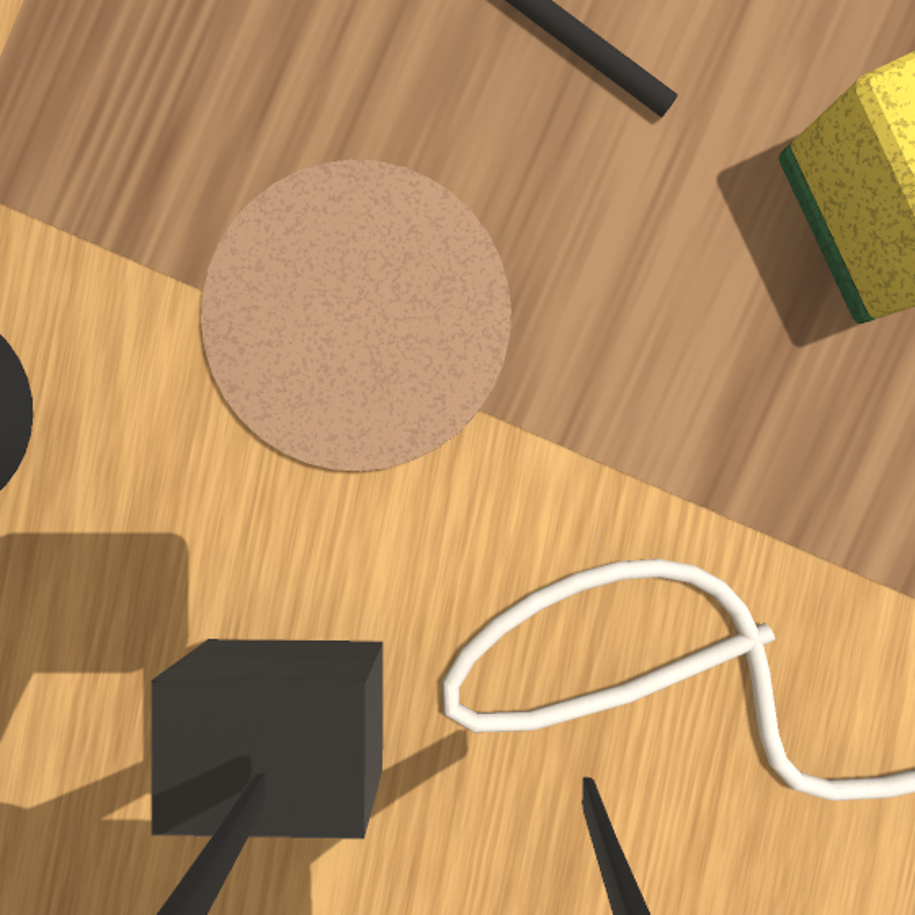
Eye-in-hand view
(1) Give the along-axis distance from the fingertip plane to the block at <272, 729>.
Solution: I'd say 1.4 centimetres.
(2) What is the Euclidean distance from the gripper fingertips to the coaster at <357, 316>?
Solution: Around 12.4 centimetres, I'd say.
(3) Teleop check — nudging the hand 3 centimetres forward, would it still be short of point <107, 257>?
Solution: Yes.
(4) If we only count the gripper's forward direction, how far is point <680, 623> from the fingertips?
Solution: Roughly 5.1 centimetres.
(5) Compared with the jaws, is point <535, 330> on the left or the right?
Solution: My answer: right.
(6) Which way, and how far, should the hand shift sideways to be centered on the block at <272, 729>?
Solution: Approximately 3.8 centimetres left.
